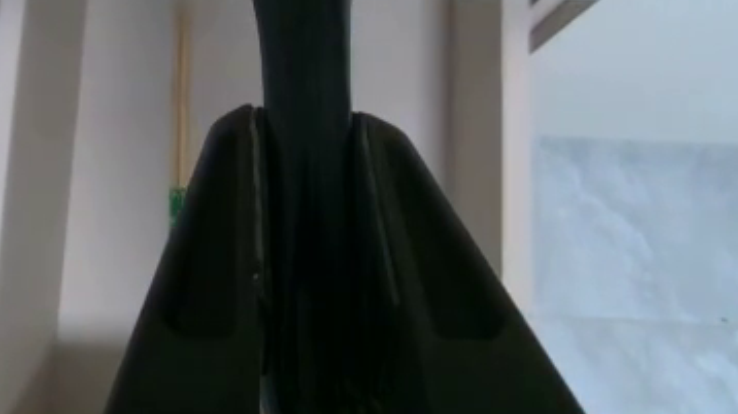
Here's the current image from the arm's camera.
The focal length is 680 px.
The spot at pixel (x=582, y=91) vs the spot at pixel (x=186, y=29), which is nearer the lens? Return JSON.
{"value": "spot at pixel (x=186, y=29)"}
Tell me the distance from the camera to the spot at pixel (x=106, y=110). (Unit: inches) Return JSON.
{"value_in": 22.2}
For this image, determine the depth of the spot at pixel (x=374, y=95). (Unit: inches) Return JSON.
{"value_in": 24.1}
